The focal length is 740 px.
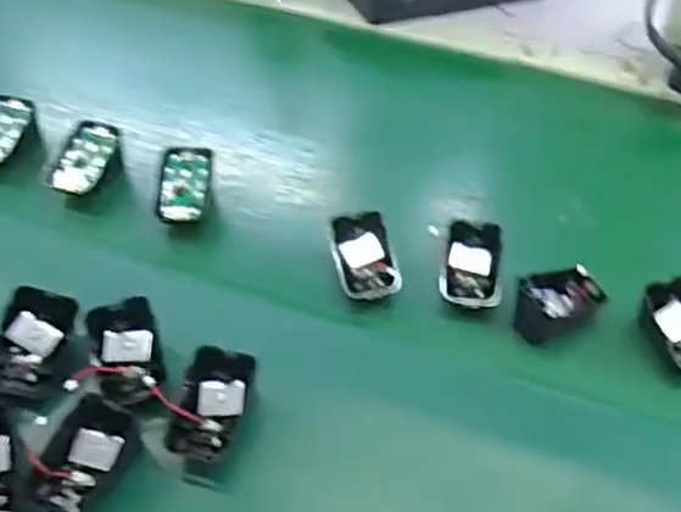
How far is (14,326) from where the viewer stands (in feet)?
1.702

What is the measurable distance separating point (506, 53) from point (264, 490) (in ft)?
1.781

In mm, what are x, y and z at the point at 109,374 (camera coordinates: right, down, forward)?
(-149, 77, 505)

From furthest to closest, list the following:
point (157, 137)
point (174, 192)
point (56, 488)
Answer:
1. point (157, 137)
2. point (174, 192)
3. point (56, 488)

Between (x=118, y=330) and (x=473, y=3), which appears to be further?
(x=473, y=3)

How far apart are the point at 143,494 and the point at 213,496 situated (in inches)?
1.66

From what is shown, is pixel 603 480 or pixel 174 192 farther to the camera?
pixel 174 192

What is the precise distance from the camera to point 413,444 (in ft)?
1.626

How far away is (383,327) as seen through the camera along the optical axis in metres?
0.570

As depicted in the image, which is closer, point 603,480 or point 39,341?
point 603,480

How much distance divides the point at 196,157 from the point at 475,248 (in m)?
0.249

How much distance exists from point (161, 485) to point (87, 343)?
107mm

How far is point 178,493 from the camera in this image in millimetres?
476

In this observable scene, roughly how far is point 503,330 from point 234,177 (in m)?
0.277

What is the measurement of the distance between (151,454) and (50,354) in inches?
4.05

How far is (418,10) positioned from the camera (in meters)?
0.847

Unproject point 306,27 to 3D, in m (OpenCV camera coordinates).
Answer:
(-0.042, -0.294, 0.967)

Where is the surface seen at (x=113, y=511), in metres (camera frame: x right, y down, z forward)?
(-0.135, 0.153, 0.465)

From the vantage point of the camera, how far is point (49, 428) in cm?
46.9

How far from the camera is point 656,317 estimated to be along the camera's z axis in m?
0.520

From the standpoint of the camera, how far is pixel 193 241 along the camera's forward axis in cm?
64.2

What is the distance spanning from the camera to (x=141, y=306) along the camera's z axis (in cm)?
51.8

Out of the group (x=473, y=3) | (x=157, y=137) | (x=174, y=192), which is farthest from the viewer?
(x=473, y=3)
